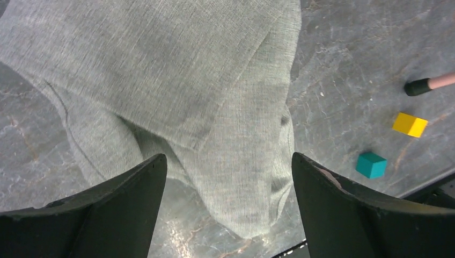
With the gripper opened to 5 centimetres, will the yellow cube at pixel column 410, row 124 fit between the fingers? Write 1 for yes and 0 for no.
1
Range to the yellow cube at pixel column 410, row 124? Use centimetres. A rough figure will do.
31 centimetres
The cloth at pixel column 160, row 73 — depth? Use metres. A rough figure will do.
0.18 metres
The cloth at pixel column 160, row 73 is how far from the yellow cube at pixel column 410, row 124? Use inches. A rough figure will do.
13 inches
